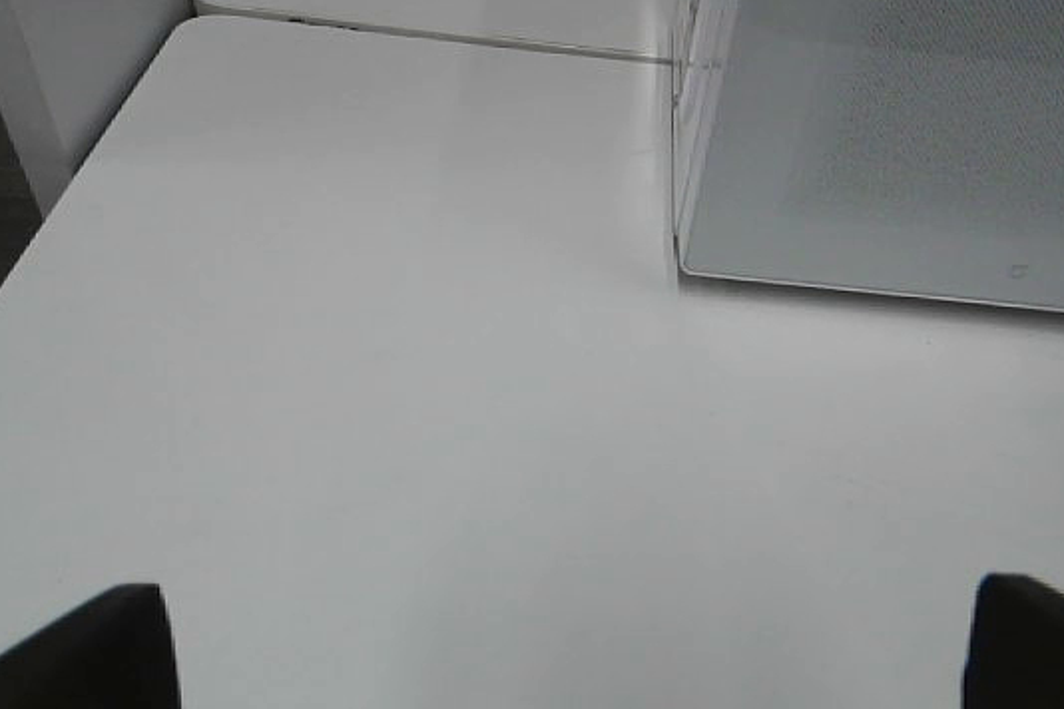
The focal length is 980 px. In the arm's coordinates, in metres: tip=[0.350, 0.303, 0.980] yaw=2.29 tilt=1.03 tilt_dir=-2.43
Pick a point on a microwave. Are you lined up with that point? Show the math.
Microwave: pixel (951, 152)
Where the gripper would land if lowered straight down: below the picture
Offset right in the picture ≈ 0.179 m
Offset up in the picture ≈ 0.321 m
Picture right, in the arm's axes = (cos(yaw), sin(yaw)) = (cos(2.29), sin(2.29)) = (-0.659, 0.752)
Picture up, in the arm's axes = (-sin(yaw), cos(yaw)) = (-0.752, -0.659)
Move = offset right * picture right + offset up * picture up = 0.179 * (-0.659, 0.752) + 0.321 * (-0.752, -0.659) = (-0.359, -0.077) m
Target = tip + move = (0.350, 0.303) + (-0.359, -0.077) = (-0.009, 0.226) m
Length of the move = sqrt((-0.359)^2 + (-0.077)^2) = 0.367 m
Lined up (within 0.02 m)? 0.367 >= 0.02, so no
